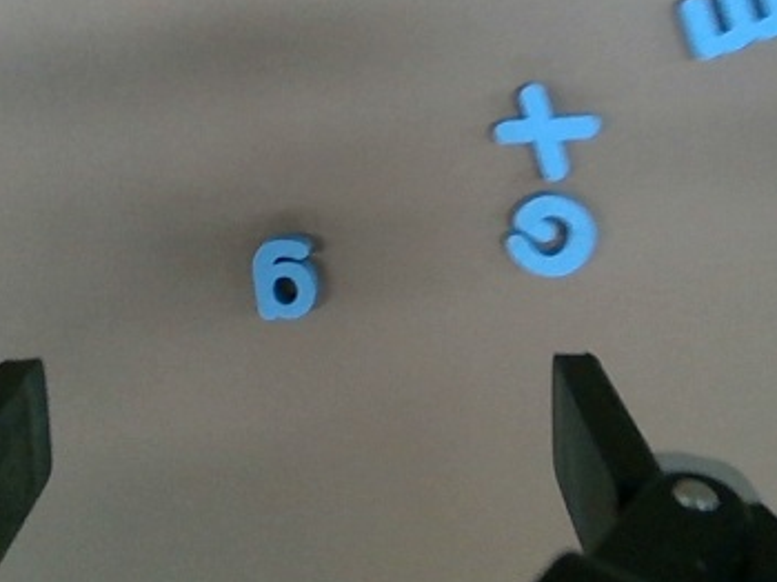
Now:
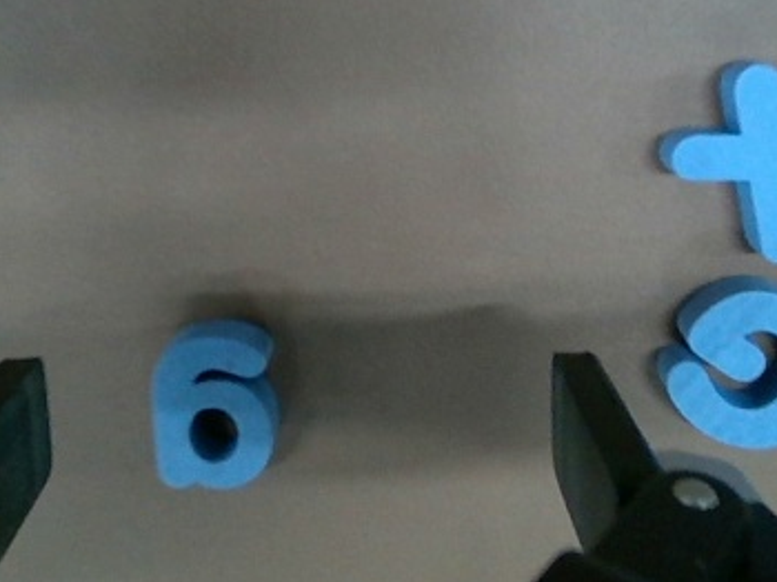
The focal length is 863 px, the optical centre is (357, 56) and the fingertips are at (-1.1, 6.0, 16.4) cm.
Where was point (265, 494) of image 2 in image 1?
[315, 319]
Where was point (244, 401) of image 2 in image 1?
[299, 272]
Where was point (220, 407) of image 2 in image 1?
[287, 276]
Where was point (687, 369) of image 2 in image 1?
[516, 238]
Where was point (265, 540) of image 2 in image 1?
[316, 347]
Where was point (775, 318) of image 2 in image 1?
[557, 209]
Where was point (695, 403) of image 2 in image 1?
[522, 255]
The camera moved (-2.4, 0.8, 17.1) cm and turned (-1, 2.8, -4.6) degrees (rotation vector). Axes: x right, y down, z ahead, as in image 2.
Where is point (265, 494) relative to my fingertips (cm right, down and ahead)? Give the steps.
Same point in image 1: (315, 319)
Lens distortion: small
With the camera's turn undone = (315, 319) rotated by (1, -2.8, 4.6) degrees = (253, 298)
Shift in y = 298 − 494 = -196 px
Pixels from centre = 298 − 56 = 242 px
Depth = (focal length × move down − pixels from centre × move ahead) ÷ shift = (863 × 0.8 − 242 × 17.1) ÷ (-196) = (690.4 − 4138.2) ÷ (-196) = -3447.8 ÷ (-196) = 17.6 cm
Right of the camera = (x − centre x) × depth ÷ focal length = (265 − 357) × 17.6 ÷ 863 = -1.9 cm
Down from the camera = (y − centre y) × depth ÷ focal length = (494 − 56) × 17.6 ÷ 863 = 8.9 cm
From the fingertips = (right, down, depth) − fingertips = (-1.9, 8.9, 17.6) − (-1.1, 6.0, 16.4) = (-0.8, 2.9, 1.2) cm
Between the fingers? no
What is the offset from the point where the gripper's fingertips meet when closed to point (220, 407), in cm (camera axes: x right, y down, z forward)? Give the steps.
Same point in image 1: (287, 276)
Lens distortion: small
With the camera's turn undone = (287, 276) rotated by (1, -2.8, 4.6) degrees = (228, 253)
Shift in y = 253 − 407 = -154 px
Pixels from centre = 253 − 56 = 197 px
Depth = (focal length × move down − pixels from centre × move ahead) ÷ shift = (863 × 0.8 − 197 × 17.1) ÷ (-154) = (690.4 − 3368.7) ÷ (-154) = -2678.3 ÷ (-154) = 17.4 cm
Right of the camera = (x − centre x) × depth ÷ focal length = (220 − 357) × 17.4 ÷ 863 = -2.8 cm
Down from the camera = (y − centre y) × depth ÷ focal length = (407 − 56) × 17.4 ÷ 863 = 7.1 cm
From the fingertips = (right, down, depth) − fingertips = (-2.8, 7.1, 17.4) − (-1.1, 6.0, 16.4) = (-1.7, 1.1, 1.0) cm
Between the fingers? maybe
